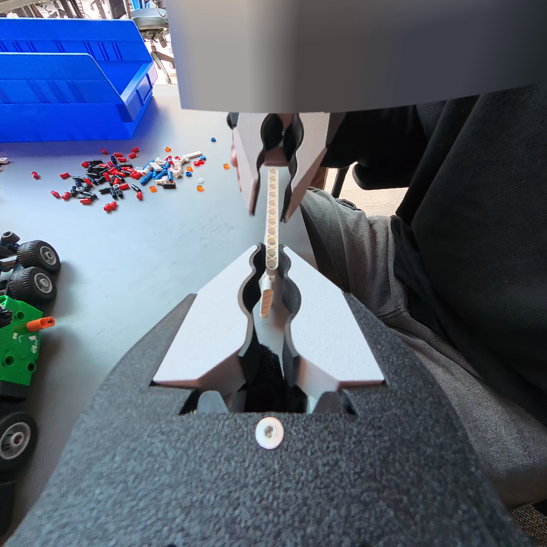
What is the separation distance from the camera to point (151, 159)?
13.10 inches

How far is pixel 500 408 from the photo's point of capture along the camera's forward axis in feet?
0.84

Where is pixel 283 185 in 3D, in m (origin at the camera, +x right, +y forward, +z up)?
(0.013, 0.305, 0.118)

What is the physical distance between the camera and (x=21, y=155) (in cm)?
32.9

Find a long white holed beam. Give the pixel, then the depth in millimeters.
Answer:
[272, 216], 147 millimeters

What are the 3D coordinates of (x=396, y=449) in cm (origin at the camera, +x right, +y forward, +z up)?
(2.5, 4.7, -3.6)

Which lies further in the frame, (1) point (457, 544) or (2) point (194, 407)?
(2) point (194, 407)

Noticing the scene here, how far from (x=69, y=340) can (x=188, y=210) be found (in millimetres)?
167

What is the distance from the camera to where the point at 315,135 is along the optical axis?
17.3cm

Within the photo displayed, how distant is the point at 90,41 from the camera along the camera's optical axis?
40.0 centimetres

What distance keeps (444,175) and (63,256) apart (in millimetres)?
405

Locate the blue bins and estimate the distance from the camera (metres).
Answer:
(68,83), 0.293 metres

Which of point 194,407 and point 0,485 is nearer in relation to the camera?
point 194,407

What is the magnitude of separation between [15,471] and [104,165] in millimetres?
326

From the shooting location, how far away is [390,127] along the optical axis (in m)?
0.29

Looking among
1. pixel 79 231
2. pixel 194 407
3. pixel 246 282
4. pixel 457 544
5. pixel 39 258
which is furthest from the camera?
pixel 79 231

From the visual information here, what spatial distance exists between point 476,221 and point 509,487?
287 mm

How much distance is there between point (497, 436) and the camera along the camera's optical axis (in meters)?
0.24

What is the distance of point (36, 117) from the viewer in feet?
1.06
